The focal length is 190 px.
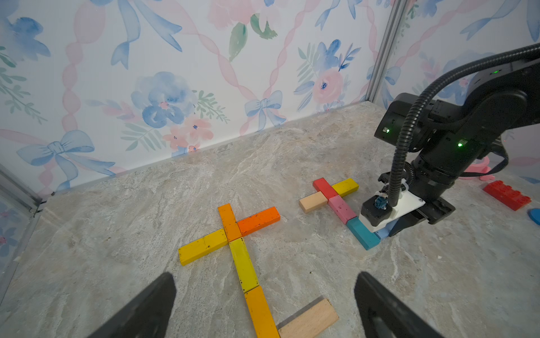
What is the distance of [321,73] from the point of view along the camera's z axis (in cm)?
67.7

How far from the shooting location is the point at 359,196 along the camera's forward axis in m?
0.454

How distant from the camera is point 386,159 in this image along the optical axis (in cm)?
54.3

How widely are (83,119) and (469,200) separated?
93.5cm

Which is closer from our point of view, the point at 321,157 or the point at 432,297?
the point at 432,297

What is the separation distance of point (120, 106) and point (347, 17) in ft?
2.335

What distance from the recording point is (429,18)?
0.592m

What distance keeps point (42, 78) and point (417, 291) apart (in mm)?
808

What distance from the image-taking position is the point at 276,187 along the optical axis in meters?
0.482

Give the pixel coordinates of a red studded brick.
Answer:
[507, 194]

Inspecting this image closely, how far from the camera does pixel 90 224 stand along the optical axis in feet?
1.384

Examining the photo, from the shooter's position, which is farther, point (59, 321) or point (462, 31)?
point (462, 31)

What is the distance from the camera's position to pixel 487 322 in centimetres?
28.3

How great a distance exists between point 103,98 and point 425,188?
0.684 m

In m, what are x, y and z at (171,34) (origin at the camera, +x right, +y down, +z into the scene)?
(-0.222, -0.301, 0.445)

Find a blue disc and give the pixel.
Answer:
(535, 215)

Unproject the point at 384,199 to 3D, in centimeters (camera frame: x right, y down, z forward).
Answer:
(18.3, 4.1, 29.4)

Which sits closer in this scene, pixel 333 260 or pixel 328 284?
pixel 328 284

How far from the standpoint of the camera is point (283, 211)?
0.430 metres
